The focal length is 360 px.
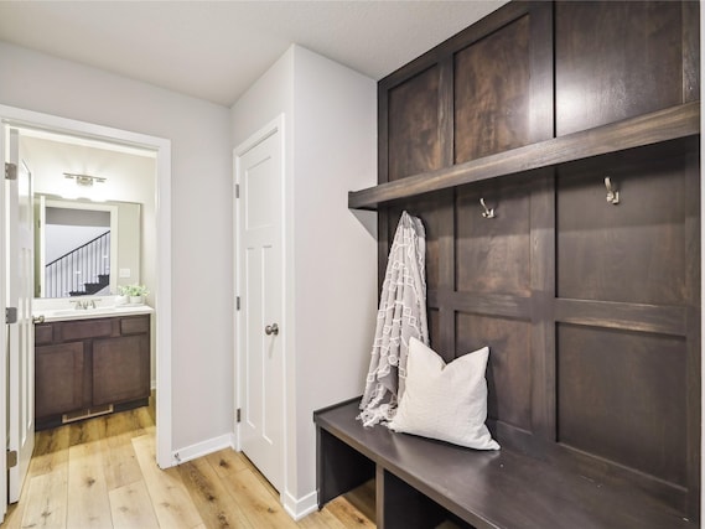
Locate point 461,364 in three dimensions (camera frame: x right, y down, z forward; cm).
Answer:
(48, 45, 160)

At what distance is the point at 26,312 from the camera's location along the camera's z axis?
216 cm

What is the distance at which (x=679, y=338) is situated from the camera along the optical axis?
116 centimetres

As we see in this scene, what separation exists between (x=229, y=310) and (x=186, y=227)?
2.08 feet

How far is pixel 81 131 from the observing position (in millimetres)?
1966

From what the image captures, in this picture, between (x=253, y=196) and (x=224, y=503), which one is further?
(x=253, y=196)

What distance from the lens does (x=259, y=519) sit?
1.78 meters

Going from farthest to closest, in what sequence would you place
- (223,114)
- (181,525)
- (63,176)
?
1. (63,176)
2. (223,114)
3. (181,525)

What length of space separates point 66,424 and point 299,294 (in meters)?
2.50

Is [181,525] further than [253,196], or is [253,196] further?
[253,196]

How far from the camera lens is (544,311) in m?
1.47

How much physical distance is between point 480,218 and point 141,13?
1.80 meters

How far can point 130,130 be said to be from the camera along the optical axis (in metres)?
2.14

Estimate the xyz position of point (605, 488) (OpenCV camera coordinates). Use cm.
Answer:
(89, 79, 128)

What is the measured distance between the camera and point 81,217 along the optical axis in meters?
3.32

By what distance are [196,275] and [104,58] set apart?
1.31 meters

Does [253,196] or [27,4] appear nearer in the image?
[27,4]

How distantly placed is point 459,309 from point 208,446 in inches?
75.2

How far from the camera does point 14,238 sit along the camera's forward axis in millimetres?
1868

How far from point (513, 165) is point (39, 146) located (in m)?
3.68

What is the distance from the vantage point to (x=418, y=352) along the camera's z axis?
1738 mm

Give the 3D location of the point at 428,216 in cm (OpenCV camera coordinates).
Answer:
(41, -26, 196)

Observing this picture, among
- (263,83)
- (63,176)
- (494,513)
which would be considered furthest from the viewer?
(63,176)
